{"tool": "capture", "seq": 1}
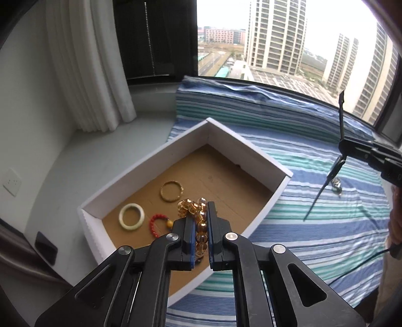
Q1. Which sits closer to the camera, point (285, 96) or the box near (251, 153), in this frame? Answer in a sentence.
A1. From the camera's viewpoint, the closer of point (285, 96) and the box near (251, 153) is the box near (251, 153).

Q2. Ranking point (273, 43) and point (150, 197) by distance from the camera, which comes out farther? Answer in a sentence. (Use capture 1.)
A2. Given point (273, 43) and point (150, 197), the farther one from the lens is point (273, 43).

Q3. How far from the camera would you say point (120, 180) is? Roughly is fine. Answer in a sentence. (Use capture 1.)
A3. By my estimate, point (120, 180) is 34 centimeters from the camera.

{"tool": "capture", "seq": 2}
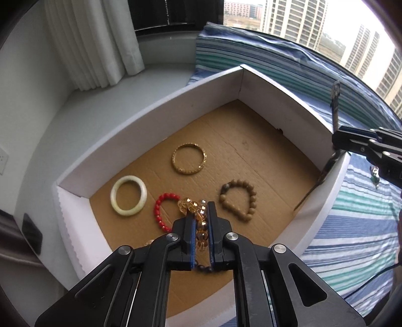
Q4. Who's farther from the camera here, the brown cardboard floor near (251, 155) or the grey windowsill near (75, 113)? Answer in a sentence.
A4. Of the brown cardboard floor near (251, 155) and the grey windowsill near (75, 113), the more remote from the camera is the grey windowsill.

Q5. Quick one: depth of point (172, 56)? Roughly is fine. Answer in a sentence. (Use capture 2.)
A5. Looking through the camera, point (172, 56) is about 44 centimeters away.

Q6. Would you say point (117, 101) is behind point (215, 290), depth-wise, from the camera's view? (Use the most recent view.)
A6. yes

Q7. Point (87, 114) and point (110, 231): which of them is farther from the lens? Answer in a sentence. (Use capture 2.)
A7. Of point (87, 114) and point (110, 231), the more remote from the camera is point (87, 114).

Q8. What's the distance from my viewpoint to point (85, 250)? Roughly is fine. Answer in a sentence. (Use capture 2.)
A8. Seen from the camera, point (85, 250) lies at a depth of 15 centimeters.

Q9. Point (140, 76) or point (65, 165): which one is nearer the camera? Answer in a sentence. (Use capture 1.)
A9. Between point (140, 76) and point (65, 165), the one that comes first in depth is point (65, 165).

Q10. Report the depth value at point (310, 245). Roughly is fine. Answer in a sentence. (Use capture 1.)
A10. The camera sees point (310, 245) at a depth of 31 centimeters.

